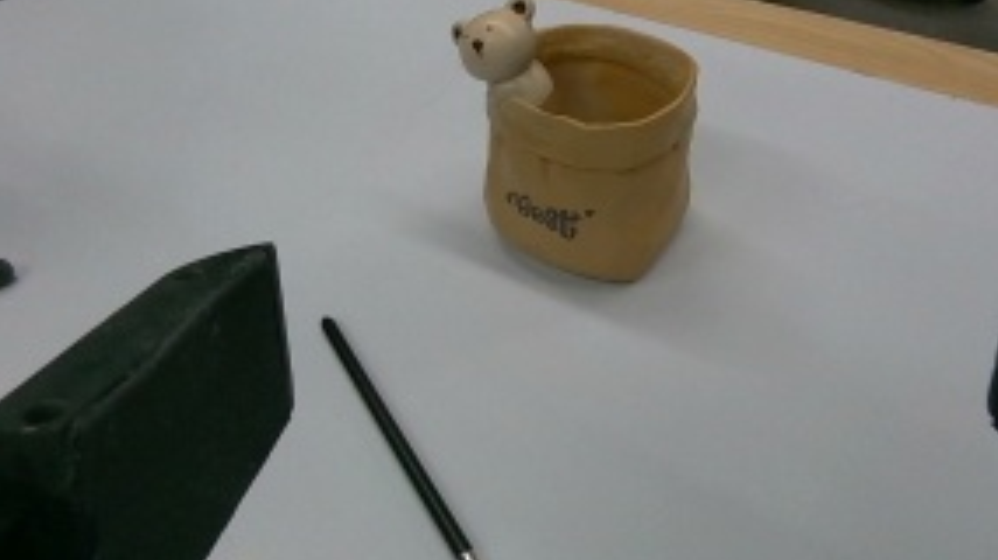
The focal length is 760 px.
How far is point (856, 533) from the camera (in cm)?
22.3
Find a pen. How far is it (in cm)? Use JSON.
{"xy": [425, 484], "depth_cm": 23.8}
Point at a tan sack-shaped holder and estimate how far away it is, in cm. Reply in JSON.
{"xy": [590, 152], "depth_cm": 26.0}
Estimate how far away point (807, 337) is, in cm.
27.9
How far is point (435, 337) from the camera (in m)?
0.288
